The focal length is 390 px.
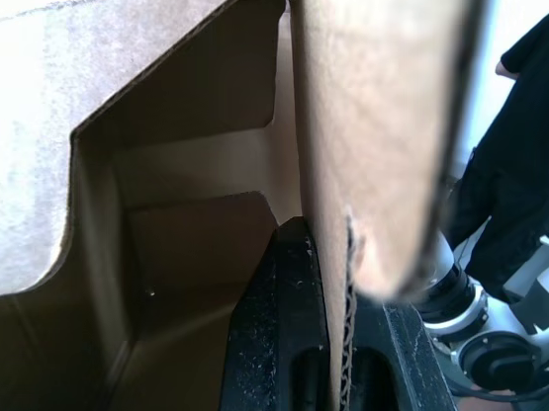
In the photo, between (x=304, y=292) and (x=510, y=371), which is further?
(x=510, y=371)

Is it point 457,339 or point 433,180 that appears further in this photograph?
point 457,339

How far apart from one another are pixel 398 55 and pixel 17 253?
5.6 centimetres

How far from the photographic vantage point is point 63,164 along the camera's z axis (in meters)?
0.053

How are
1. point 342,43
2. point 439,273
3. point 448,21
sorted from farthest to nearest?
point 439,273 → point 342,43 → point 448,21

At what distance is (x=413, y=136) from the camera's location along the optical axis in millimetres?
40

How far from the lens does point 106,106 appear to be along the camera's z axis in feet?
0.172

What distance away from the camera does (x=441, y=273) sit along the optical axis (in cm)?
33.2

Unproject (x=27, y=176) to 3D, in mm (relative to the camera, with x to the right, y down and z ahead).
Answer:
(-34, -4, 53)

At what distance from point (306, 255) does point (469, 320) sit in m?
0.336

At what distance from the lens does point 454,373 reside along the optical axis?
37.2 cm

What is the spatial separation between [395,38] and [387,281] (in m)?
0.028

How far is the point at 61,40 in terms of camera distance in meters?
0.051

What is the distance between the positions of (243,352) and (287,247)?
24 mm

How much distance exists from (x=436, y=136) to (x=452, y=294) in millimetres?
344

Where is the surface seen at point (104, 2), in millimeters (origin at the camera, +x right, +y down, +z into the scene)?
(-23, -28, 52)

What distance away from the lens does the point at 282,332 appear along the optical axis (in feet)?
0.205

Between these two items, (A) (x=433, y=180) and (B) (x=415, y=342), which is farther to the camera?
(B) (x=415, y=342)

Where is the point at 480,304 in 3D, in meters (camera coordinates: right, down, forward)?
(0.186, 0.090, 0.352)

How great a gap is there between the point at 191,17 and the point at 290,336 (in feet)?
0.162

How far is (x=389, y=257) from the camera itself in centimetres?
4.4

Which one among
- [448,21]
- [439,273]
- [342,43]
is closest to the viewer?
[448,21]

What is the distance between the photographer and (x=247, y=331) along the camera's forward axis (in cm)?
6.3
